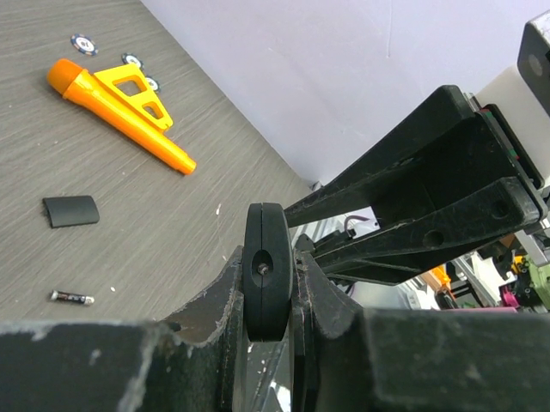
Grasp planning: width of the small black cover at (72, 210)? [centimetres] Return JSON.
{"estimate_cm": 3.5}
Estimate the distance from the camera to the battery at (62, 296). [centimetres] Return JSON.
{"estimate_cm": 38.7}
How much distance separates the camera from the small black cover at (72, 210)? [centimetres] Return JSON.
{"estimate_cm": 44.2}
